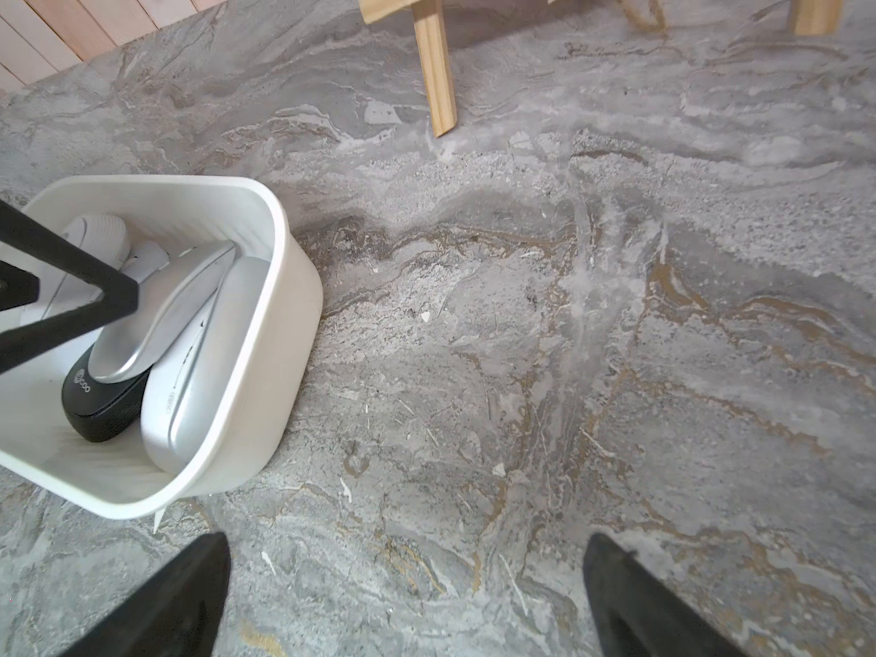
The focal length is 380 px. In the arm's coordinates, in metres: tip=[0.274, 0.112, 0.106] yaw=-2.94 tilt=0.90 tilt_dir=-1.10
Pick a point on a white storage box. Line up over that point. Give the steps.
White storage box: pixel (260, 402)
Going straight down, the gripper lands at: (473, 531)
Gap right in the image ≈ -0.095 m
Gap up in the image ≈ 0.054 m
Image right, in the arm's axes = (cos(yaw), sin(yaw)) = (cos(-2.94), sin(-2.94)) = (-0.980, -0.200)
Image up, in the arm's axes = (-sin(yaw), cos(yaw)) = (0.200, -0.980)
Move = gap right · image right + gap up · image up = -0.095 · (-0.980, -0.200) + 0.054 · (0.200, -0.980) = (0.104, -0.034) m
Goal = tip + move = (0.274, 0.112) + (0.104, -0.034) = (0.378, 0.078) m
Distance to move = √(0.104² + (-0.034)²) = 0.109 m
Lined up already (within 0.02 m)? 0.109 ≥ 0.02, so no
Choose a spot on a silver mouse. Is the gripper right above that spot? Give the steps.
Silver mouse: pixel (159, 319)
Going straight down, the gripper lands at: (473, 531)
Gap right in the image ≈ -0.158 m
Gap up in the image ≈ 0.099 m
Image right, in the arm's axes = (cos(yaw), sin(yaw)) = (cos(-2.94), sin(-2.94)) = (-0.980, -0.200)
Image up, in the arm's axes = (-sin(yaw), cos(yaw)) = (0.200, -0.980)
Move = gap right · image right + gap up · image up = -0.158 · (-0.980, -0.200) + 0.099 · (0.200, -0.980) = (0.175, -0.065) m
Goal = tip + move = (0.274, 0.112) + (0.175, -0.065) = (0.449, 0.047) m
Distance to move = √(0.175² + (-0.065)²) = 0.187 m
Lined up (within 0.02 m)? 0.187 ≥ 0.02, so no
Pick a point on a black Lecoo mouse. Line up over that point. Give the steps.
Black Lecoo mouse: pixel (101, 406)
Going straight down, the gripper lands at: (473, 531)
Gap right in the image ≈ -0.221 m
Gap up in the image ≈ 0.062 m
Image right, in the arm's axes = (cos(yaw), sin(yaw)) = (cos(-2.94), sin(-2.94)) = (-0.980, -0.200)
Image up, in the arm's axes = (-sin(yaw), cos(yaw)) = (0.200, -0.980)
Move = gap right · image right + gap up · image up = -0.221 · (-0.980, -0.200) + 0.062 · (0.200, -0.980) = (0.229, -0.017) m
Goal = tip + move = (0.274, 0.112) + (0.229, -0.017) = (0.503, 0.095) m
Distance to move = √(0.229² + (-0.017)²) = 0.230 m
Lined up already (within 0.02 m)? 0.230 ≥ 0.02, so no
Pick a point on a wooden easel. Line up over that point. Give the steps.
Wooden easel: pixel (438, 76)
Going straight down, the gripper lands at: (473, 531)
Gap right in the image ≈ 0.000 m
Gap up in the image ≈ 0.235 m
Image right, in the arm's axes = (cos(yaw), sin(yaw)) = (cos(-2.94), sin(-2.94)) = (-0.980, -0.200)
Image up, in the arm's axes = (-sin(yaw), cos(yaw)) = (0.200, -0.980)
Move = gap right · image right + gap up · image up = 0.000 · (-0.980, -0.200) + 0.235 · (0.200, -0.980) = (0.047, -0.230) m
Goal = tip + move = (0.274, 0.112) + (0.047, -0.230) = (0.321, -0.118) m
Distance to move = √(0.047² + (-0.230)²) = 0.235 m
Lined up already (within 0.02 m)? 0.235 ≥ 0.02, so no
